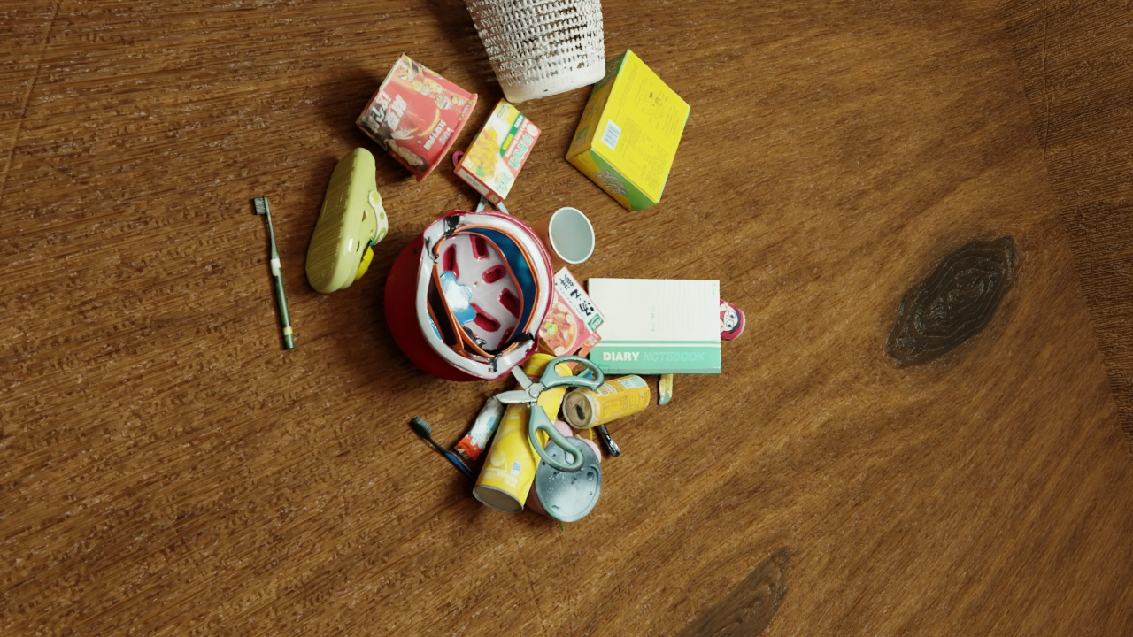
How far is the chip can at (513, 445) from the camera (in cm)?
109.4
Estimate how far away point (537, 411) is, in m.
1.067
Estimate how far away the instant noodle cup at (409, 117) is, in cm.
104.1
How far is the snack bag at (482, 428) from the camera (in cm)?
109.8
